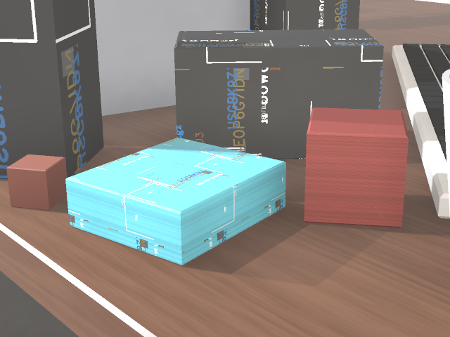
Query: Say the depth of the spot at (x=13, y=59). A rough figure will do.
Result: about 419 mm
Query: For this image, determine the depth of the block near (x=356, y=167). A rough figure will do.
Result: about 366 mm
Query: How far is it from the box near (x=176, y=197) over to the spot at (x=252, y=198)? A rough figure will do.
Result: about 46 mm
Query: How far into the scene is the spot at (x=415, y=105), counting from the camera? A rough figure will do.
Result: about 546 mm
